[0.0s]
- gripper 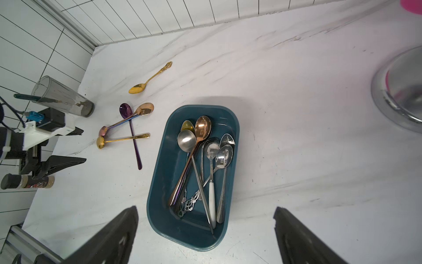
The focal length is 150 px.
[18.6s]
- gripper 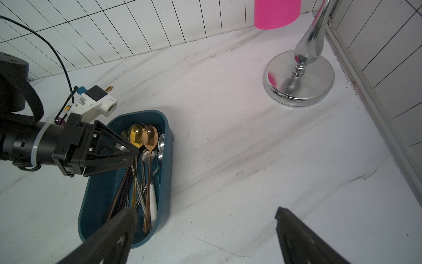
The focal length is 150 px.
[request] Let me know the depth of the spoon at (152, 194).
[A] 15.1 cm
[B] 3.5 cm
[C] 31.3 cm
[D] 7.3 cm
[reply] C
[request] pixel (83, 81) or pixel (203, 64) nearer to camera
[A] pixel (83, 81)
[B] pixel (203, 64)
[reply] B
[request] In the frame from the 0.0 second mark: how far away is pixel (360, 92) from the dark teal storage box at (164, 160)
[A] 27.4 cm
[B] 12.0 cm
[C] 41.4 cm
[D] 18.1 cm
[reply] C
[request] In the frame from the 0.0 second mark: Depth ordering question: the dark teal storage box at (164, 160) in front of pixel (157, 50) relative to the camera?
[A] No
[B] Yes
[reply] B
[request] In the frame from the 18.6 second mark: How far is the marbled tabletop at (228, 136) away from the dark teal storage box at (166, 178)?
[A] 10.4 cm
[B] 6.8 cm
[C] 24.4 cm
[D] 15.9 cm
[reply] D
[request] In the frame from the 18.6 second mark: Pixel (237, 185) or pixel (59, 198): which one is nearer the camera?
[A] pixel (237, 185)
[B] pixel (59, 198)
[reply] A
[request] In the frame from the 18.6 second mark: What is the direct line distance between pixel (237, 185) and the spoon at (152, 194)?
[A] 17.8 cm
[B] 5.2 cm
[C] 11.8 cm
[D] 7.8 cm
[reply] A
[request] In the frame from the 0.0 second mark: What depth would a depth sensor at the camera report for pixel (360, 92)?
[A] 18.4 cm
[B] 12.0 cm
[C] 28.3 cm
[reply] C
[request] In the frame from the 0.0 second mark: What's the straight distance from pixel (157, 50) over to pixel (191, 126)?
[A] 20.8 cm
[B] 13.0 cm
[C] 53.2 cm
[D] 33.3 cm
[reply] D
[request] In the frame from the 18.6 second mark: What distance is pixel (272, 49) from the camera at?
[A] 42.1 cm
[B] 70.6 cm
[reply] A
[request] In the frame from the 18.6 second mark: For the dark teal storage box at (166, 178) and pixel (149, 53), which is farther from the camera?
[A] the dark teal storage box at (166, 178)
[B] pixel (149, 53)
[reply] B
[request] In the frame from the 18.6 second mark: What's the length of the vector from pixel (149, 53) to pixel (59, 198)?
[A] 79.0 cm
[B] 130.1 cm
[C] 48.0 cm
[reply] C
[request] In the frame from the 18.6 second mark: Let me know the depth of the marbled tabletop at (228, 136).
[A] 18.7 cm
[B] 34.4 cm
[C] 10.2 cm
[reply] B
